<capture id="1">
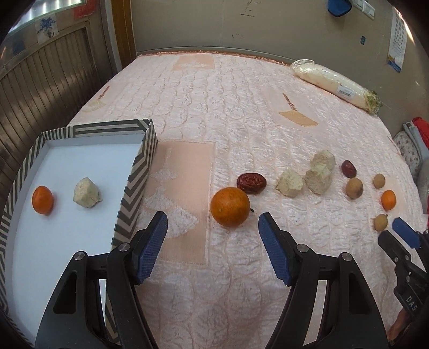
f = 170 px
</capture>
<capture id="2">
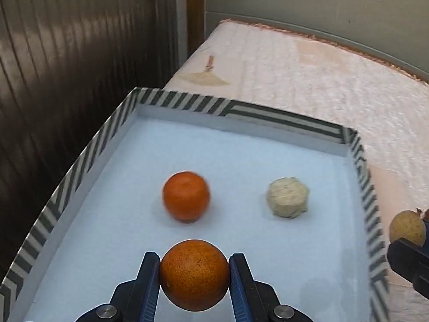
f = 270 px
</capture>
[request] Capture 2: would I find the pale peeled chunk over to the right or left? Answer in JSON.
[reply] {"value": "right"}
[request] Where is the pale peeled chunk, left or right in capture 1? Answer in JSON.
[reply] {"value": "left"}
